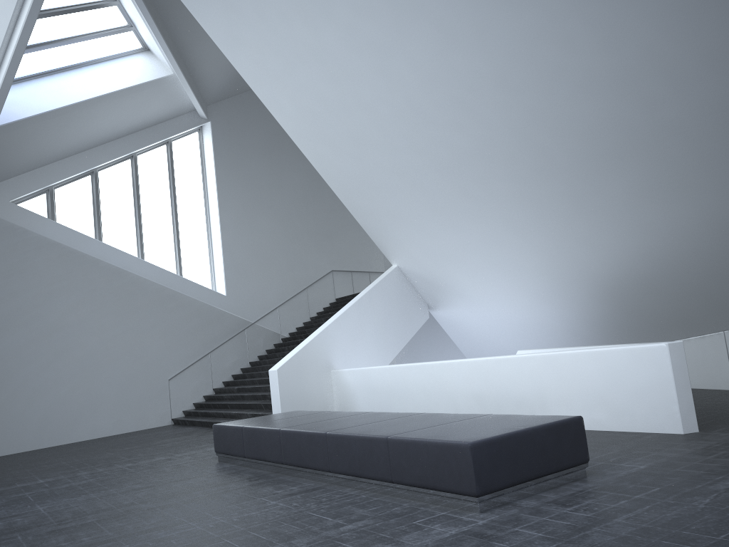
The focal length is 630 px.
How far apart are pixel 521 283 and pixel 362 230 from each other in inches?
502

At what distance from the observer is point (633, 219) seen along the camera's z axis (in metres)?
10.1

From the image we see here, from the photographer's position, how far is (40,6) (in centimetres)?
1178

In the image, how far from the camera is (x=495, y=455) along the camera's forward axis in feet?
17.3

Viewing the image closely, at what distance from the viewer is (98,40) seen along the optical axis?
16145 mm

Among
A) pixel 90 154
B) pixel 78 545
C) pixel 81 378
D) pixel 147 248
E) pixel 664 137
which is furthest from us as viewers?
pixel 147 248

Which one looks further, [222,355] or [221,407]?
[222,355]

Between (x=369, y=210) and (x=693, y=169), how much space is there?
8376 millimetres

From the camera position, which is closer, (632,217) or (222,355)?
(632,217)

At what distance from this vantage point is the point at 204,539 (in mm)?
5308

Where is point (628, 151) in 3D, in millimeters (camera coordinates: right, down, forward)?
(3694, -1710, 8842)

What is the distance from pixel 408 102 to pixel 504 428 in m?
6.73

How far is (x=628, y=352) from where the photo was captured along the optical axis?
26.5ft

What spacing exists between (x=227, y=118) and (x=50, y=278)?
842 cm

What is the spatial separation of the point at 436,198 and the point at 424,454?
8224 millimetres

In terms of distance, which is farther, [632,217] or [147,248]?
[147,248]

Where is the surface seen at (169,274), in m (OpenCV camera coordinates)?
(-5.82, 0.03, 18.81)

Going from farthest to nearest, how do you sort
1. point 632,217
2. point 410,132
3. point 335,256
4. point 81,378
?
1. point 335,256
2. point 81,378
3. point 410,132
4. point 632,217

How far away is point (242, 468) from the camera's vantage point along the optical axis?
880cm

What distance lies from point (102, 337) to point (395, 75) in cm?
1110

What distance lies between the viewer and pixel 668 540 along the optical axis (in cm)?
399

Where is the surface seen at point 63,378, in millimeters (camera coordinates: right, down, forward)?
(-7604, 2649, 15924)

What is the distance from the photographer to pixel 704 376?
11.8 meters
